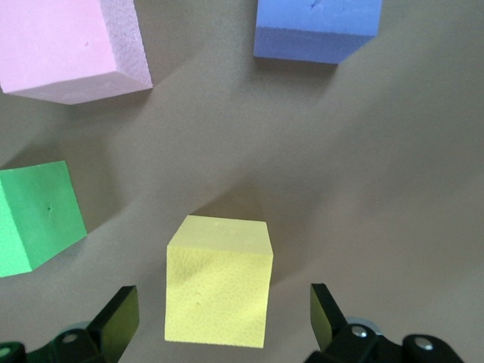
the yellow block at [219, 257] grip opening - 5.7 cm
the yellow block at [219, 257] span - 8.0 cm
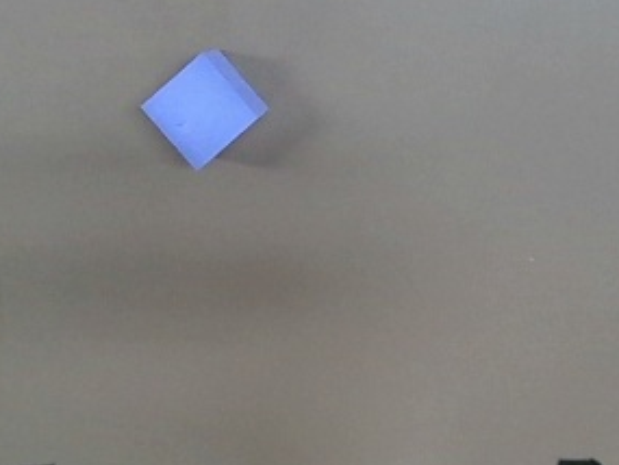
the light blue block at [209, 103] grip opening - 6.6 cm
